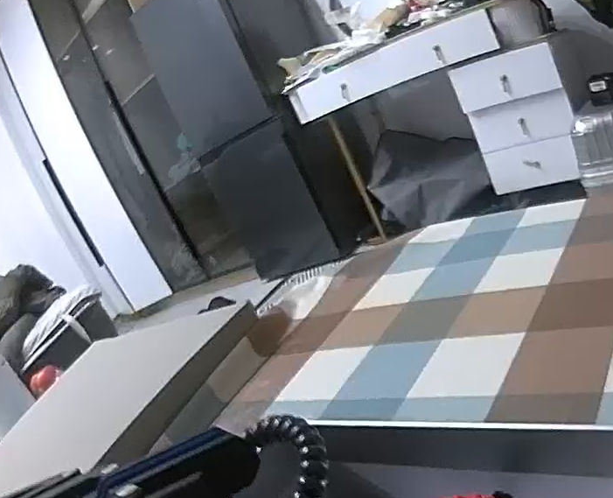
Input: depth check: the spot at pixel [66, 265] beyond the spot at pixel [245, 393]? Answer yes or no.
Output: yes
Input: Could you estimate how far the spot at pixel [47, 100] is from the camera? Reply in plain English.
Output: The z-distance from the camera to the spot at pixel [47, 100] is 9.3 ft.
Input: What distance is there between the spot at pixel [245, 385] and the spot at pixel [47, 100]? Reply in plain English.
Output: The estimated distance from the spot at pixel [47, 100] to the spot at pixel [245, 385] is 9.8 ft.
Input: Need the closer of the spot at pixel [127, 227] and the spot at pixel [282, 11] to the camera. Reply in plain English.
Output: Of the spot at pixel [127, 227] and the spot at pixel [282, 11], nearest the camera position is the spot at pixel [282, 11].
